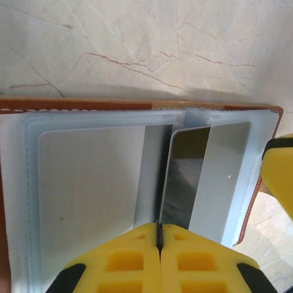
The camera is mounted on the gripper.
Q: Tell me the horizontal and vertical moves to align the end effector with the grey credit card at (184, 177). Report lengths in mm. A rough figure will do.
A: 11 millimeters right, then 11 millimeters up
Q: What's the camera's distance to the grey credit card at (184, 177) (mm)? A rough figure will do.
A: ~112 millimeters
